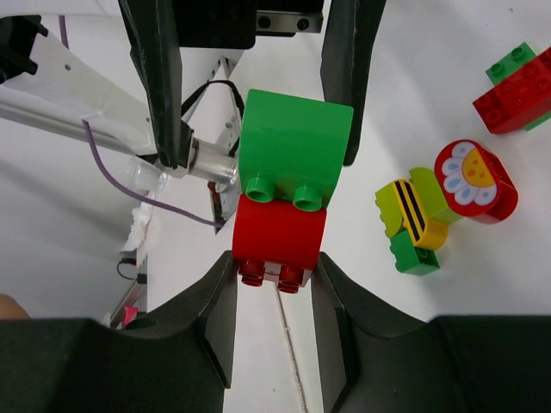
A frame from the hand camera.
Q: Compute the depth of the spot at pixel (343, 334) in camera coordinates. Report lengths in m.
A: 0.076 m
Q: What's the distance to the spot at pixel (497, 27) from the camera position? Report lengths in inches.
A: 11.2 in
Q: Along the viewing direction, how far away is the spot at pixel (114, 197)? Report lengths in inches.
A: 43.2 in
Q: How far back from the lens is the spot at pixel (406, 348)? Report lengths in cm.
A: 4.4 cm
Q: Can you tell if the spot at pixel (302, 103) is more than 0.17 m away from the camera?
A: no
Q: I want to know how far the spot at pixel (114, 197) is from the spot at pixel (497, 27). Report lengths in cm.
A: 109.7 cm
